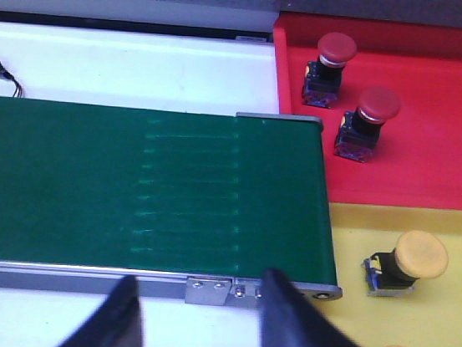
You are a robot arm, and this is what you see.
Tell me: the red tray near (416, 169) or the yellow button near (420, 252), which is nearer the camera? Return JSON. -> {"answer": "yellow button"}
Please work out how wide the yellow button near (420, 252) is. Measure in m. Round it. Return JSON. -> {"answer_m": 0.04}
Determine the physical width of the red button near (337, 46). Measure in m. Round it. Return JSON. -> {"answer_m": 0.04}
